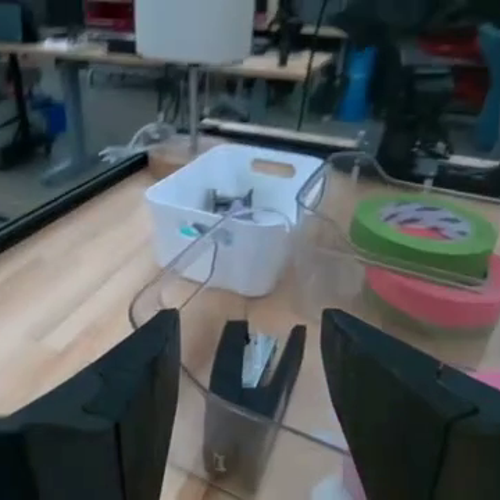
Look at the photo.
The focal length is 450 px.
Operator: right shift needed to reach the green tape roll at <418, 234>? Yes or no?
Robot: Yes.
Operator: fingers to the black stapler at <239, 436> how far
In centimeters, please. Number only.
Robot: 17.5
Operator: How far is the green tape roll at <418, 234> beyond where the jaws currently end, along the gripper axis in centimeters? Number only.
Robot: 27.3
